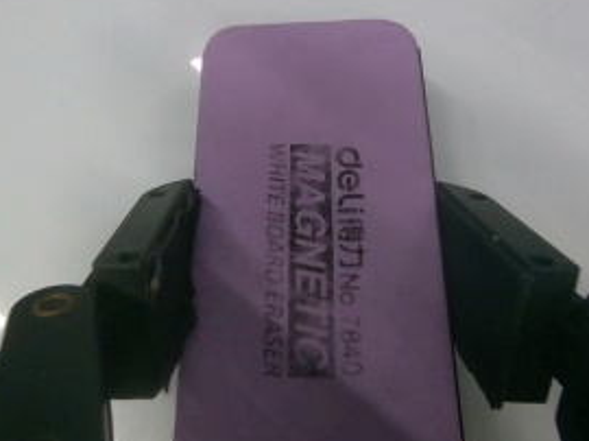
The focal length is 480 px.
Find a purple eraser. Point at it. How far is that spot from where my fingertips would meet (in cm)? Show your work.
Where the fingertips would meet: pixel (300, 221), depth ~ 11.2 cm
Purple eraser: pixel (317, 365), depth ~ 8.1 cm
Forward = object depth - fingertip depth = 8.1 - 11.2 = -3.1 cm
Right of the fingertips ~ 0.0 cm
Down from the fingertips ~ 2.3 cm
Total distance = sqrt(forward**2 + right**2 + down**2) = sqrt((-3.1)**2 + 0.0**2 + 2.3**2) = 3.9 cm
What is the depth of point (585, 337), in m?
0.061
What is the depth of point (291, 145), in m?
0.095
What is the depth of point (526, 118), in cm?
13.0
